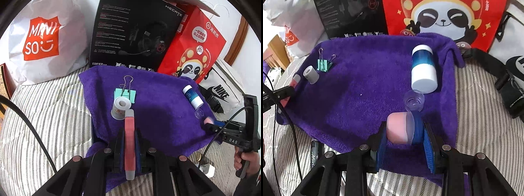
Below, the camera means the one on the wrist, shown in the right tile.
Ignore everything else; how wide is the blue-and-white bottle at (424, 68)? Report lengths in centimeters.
3.4
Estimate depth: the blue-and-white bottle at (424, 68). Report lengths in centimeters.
15.2
